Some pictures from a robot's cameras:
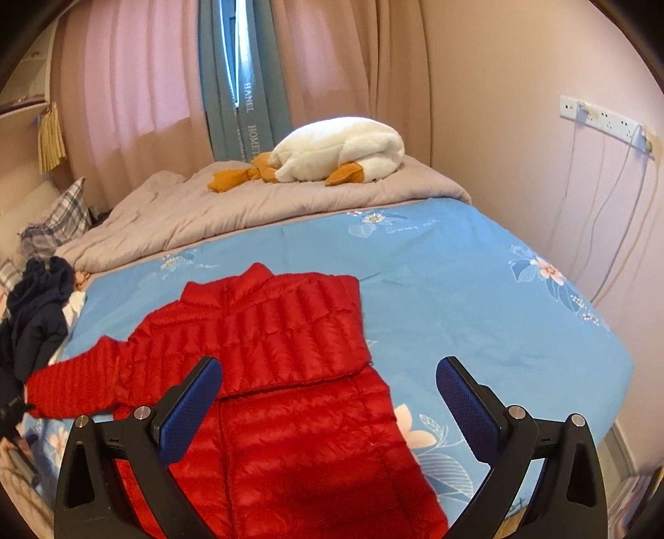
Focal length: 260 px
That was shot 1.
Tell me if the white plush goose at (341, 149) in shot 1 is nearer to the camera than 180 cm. Yes
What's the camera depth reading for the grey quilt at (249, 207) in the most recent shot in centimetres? 71.0
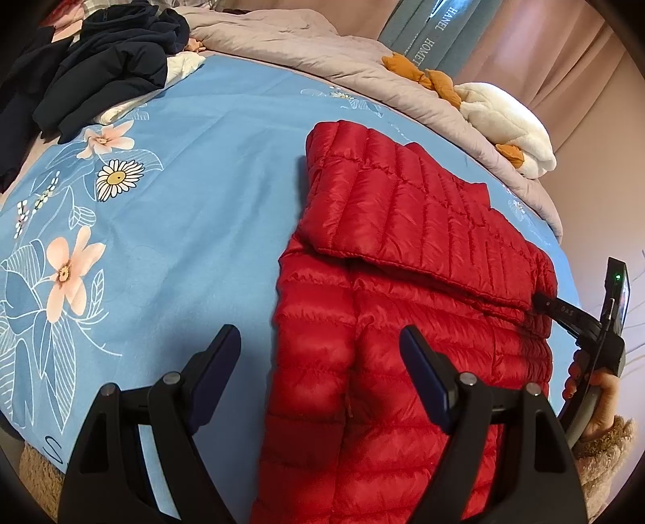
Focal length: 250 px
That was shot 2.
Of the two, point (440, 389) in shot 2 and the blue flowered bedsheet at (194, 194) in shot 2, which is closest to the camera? point (440, 389) in shot 2
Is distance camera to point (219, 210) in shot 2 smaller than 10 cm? No
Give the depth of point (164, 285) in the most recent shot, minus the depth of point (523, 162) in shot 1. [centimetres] -57.0
